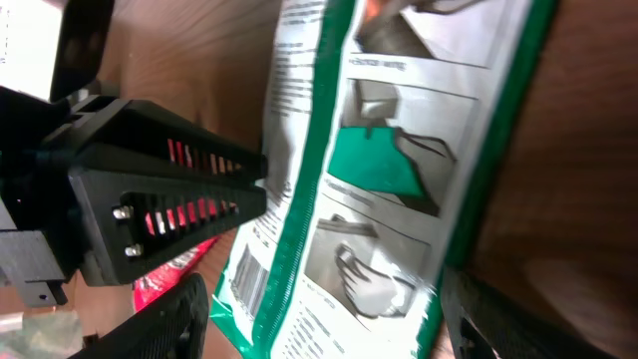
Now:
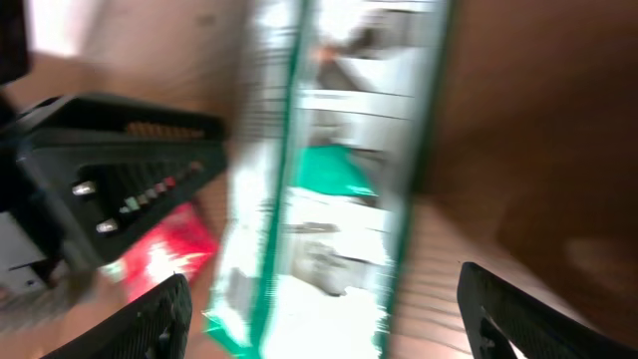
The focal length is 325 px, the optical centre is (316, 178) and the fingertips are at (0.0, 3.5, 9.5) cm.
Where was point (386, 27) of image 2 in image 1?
out of view
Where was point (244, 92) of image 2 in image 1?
[280, 54]
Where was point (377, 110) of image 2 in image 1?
[437, 83]
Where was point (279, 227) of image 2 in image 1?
[303, 218]
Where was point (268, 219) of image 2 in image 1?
[291, 208]
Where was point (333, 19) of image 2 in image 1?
out of view
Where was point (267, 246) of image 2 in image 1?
[288, 238]
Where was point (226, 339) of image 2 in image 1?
[234, 329]
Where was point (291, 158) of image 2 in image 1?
[327, 138]
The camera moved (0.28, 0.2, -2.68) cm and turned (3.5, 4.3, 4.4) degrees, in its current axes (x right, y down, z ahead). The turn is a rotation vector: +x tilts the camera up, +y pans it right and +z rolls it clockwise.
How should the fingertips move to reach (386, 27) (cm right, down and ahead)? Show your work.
Same point in image 1: out of view, so can't triangulate
Depth ≈ 13.0 cm
Right of the camera = (x − centre x) × depth ÷ focal length = (386 − 316) × 13.0 ÷ 325 = 2.8 cm
Down from the camera = (y − centre y) × depth ÷ focal length = (27 − 178) × 13.0 ÷ 325 = -6.0 cm
From the fingertips = (right, down, depth) − fingertips = (2.8, -6.0, 13.0) − (0.0, 3.5, 9.5) = (2.8, -9.5, 3.5) cm
Is that point where the fingertips would close? no
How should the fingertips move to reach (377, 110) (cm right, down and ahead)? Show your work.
Same point in image 1: (437, 83)
Lens distortion: small
Corrected for the turn = (437, 83) rotated by (-3.5, -4.3, -4.4) degrees = (402, 98)
Disparity in x = 402 − 377 = 25 px
Pixels from centre = 402 − 316 = 86 px
Depth = (focal length × move right − pixels from centre × move ahead) ÷ disparity = (325 × 0.28 − 86 × (-2.68)) ÷ 25 = (91 − (-230.48)) ÷ 25 = 321.48 ÷ 25 = 12.9 cm
Right of the camera = (x − centre x) × depth ÷ focal length = (377 − 316) × 12.9 ÷ 325 = 2.4 cm
Down from the camera = (y − centre y) × depth ÷ focal length = (110 − 178) × 12.9 ÷ 325 = -2.7 cm
From the fingertips = (right, down, depth) − fingertips = (2.4, -2.7, 12.9) − (0.0, 3.5, 9.5) = (2.4, -6.2, 3.4) cm
Is that point where the fingertips would close? no
